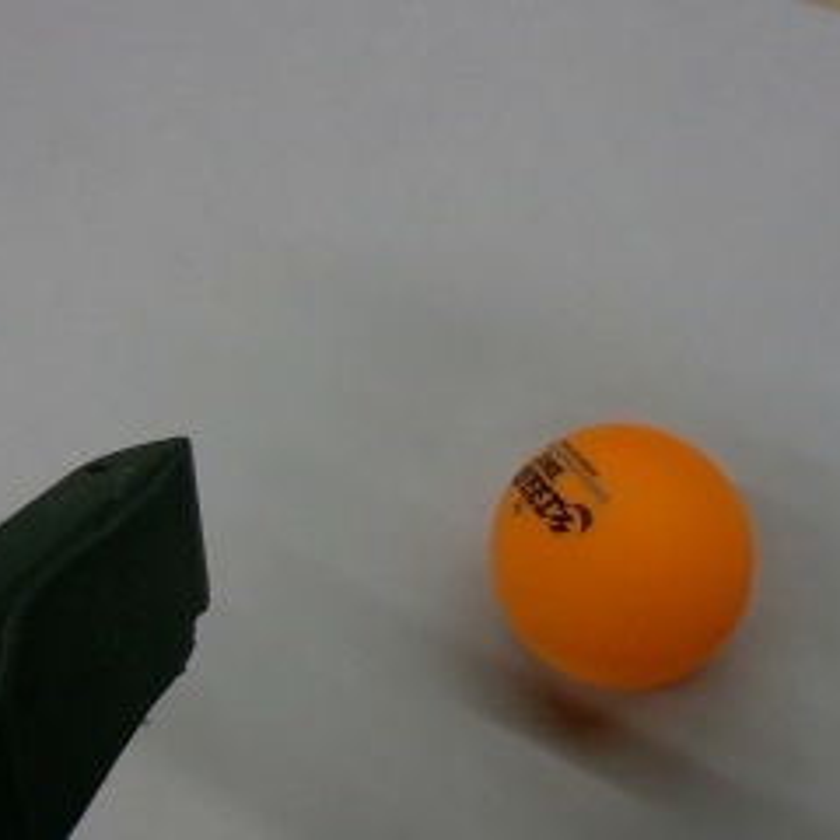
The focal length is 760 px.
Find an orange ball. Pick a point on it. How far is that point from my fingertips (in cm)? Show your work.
Where the fingertips would meet: at (556, 463), depth ≈ 11.2 cm
Orange ball: at (624, 544), depth ≈ 10.1 cm
Forward = object depth - fingertip depth = 10.1 - 11.2 = -1.1 cm
Right of the fingertips ≈ 0.8 cm
Down from the fingertips ≈ 1.0 cm
Distance = √(forward² + right² + down²) = √((-1.1)² + 0.8² + 1.0²) = 1.7 cm
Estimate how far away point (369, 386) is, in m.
0.157
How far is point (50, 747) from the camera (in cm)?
5.8
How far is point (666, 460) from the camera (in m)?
0.107
